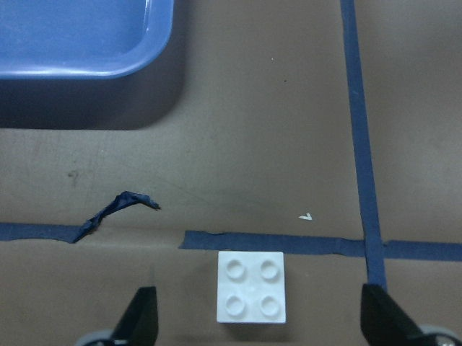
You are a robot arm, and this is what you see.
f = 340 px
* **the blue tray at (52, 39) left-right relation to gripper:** left
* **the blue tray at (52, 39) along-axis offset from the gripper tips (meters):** 0.083
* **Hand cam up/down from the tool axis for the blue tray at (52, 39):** up
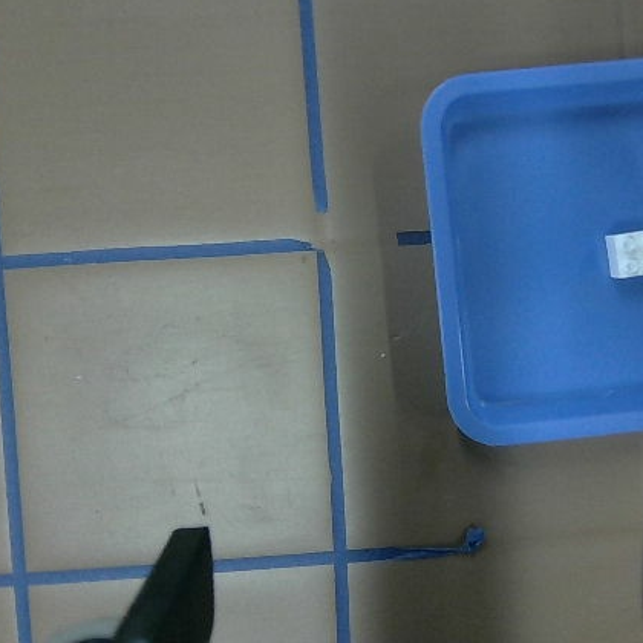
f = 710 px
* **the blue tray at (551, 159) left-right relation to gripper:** right
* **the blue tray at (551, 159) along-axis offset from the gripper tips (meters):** 0.395
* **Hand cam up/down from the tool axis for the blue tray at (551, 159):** up
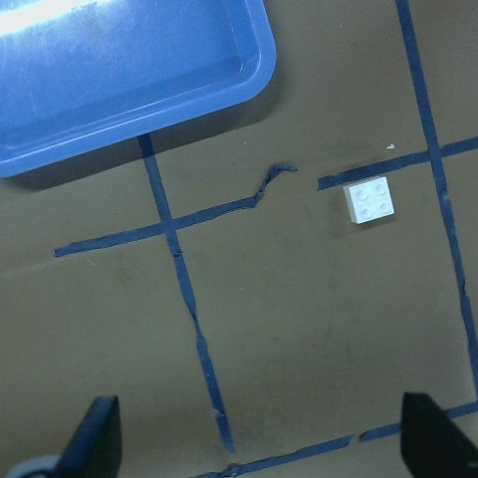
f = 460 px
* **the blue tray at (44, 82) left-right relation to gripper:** left
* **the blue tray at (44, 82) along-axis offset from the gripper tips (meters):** 0.246
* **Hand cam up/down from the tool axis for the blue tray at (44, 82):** up
